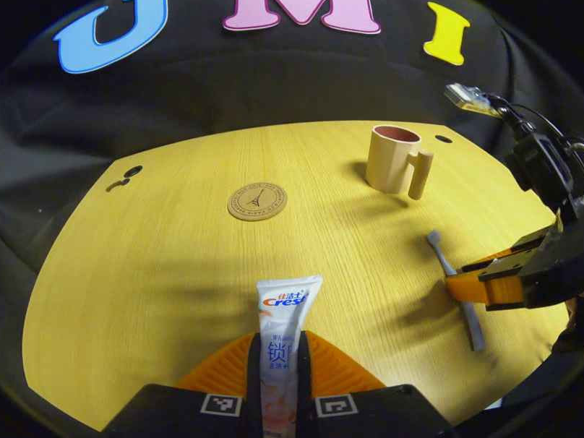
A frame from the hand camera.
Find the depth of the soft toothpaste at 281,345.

about 0.117 m

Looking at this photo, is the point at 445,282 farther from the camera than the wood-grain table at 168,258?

nope

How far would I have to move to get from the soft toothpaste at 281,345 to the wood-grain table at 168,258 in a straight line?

about 0.220 m

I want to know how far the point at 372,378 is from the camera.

about 0.076 m

